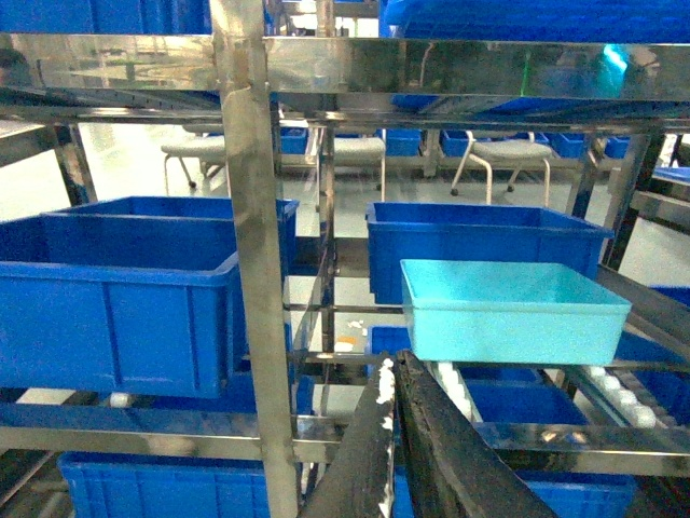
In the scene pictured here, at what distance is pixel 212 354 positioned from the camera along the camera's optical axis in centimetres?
52.8

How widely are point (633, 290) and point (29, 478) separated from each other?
4.664ft

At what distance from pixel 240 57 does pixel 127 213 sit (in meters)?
1.006

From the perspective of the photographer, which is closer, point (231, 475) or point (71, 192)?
point (231, 475)

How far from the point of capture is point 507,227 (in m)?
0.865

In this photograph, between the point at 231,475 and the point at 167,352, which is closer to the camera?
the point at 167,352

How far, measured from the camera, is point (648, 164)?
3.365 ft

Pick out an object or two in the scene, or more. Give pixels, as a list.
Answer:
- bin (512, 313)

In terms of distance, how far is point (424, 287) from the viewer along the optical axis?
34.50 inches

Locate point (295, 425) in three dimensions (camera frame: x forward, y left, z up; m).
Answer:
(0.508, 0.068, -0.186)

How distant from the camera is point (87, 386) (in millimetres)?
547

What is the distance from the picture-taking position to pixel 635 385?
700 millimetres

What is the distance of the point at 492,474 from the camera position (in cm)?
6.4

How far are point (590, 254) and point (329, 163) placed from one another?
0.638m

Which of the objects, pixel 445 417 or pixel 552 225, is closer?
pixel 445 417

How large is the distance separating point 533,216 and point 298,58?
1015mm

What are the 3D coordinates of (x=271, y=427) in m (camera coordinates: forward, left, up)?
(0.489, 0.094, -0.181)

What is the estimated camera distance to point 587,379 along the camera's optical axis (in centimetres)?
65.8
